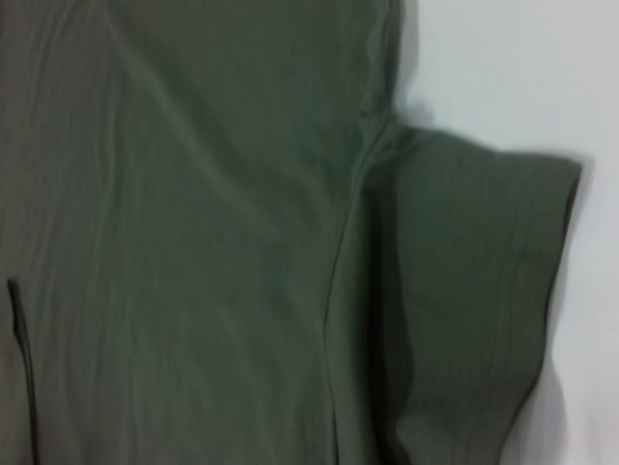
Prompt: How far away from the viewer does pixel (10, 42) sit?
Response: 676 mm

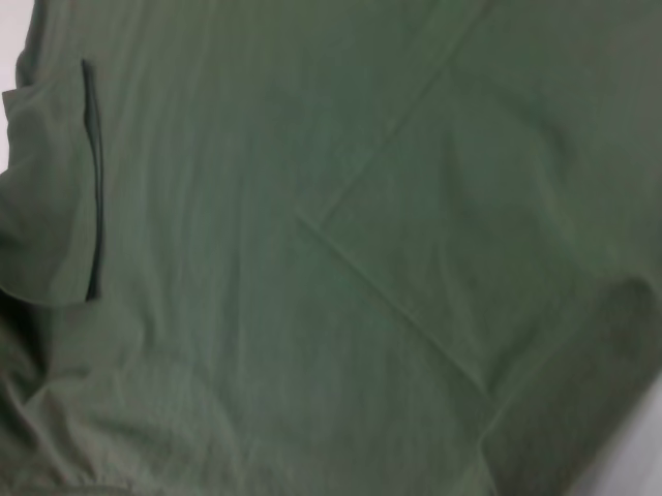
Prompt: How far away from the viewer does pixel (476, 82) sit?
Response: 242 mm

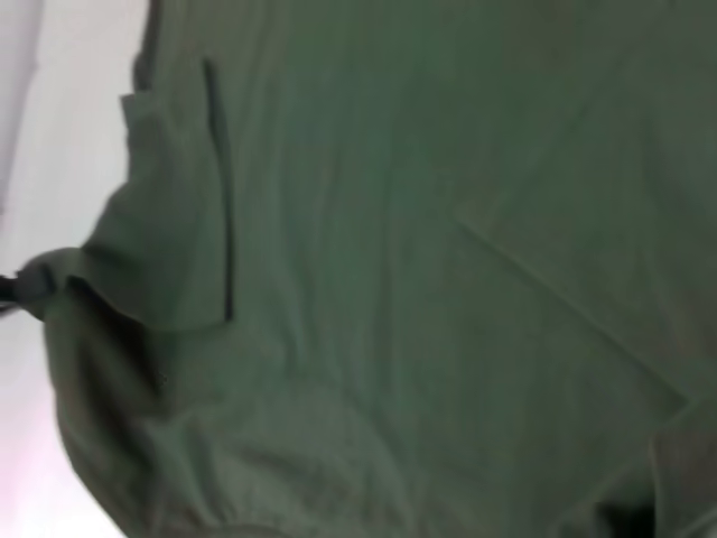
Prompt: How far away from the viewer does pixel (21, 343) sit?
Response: 643 mm

